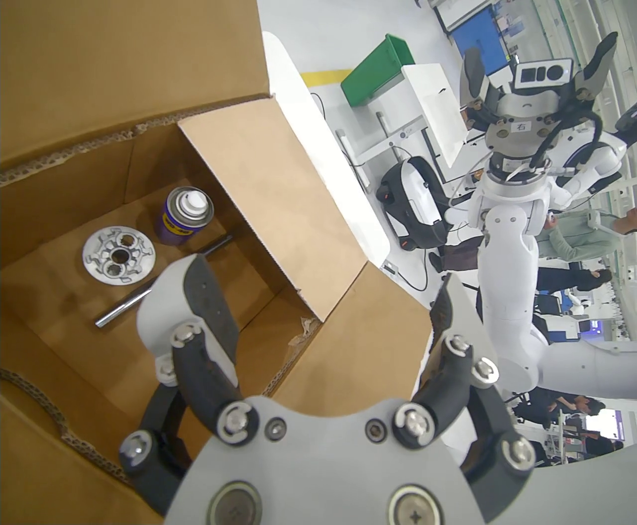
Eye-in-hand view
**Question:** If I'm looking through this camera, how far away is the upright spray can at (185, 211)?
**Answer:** 22.9cm

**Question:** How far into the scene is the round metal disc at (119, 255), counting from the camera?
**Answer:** 23.2cm

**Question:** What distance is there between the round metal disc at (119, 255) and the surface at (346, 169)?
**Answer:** 50.7cm

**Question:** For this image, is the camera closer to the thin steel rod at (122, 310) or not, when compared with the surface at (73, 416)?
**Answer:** nope

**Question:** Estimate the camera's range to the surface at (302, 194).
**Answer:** 27.0cm

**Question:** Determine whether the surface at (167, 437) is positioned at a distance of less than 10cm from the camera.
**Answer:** yep

